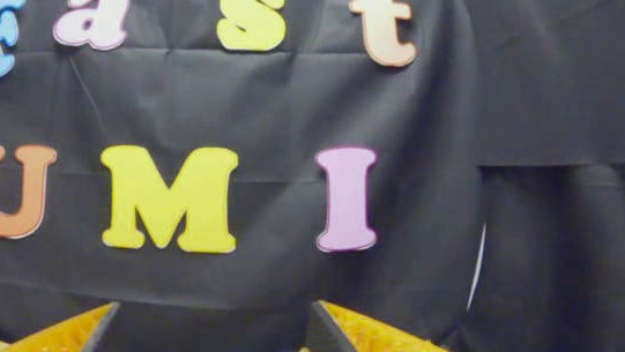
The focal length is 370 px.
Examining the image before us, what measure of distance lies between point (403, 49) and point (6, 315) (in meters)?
1.48

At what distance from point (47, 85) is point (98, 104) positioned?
182mm

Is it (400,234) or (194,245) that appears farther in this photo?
(400,234)

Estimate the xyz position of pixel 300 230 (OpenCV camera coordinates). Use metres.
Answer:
(-0.026, 0.157, 0.937)

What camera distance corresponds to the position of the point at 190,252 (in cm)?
88.1

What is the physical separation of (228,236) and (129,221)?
25.4 cm

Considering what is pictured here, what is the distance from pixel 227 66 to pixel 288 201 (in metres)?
0.44

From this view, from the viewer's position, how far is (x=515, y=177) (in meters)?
0.89

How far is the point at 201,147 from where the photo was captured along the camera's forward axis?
899mm

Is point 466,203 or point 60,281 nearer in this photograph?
point 60,281

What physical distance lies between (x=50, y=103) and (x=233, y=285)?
2.472 feet

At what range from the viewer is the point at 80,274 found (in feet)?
2.65

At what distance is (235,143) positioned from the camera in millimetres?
923

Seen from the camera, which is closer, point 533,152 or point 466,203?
point 533,152

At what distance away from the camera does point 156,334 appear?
0.84 meters

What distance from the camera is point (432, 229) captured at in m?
0.98

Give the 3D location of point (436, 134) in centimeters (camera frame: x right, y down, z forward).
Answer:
(35.4, -12.5, 100.7)

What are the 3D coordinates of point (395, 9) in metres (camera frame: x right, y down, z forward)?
(0.290, -0.575, 1.037)

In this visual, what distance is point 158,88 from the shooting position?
880 mm

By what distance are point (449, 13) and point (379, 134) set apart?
21.29 inches

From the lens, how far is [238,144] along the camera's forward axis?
92.5cm
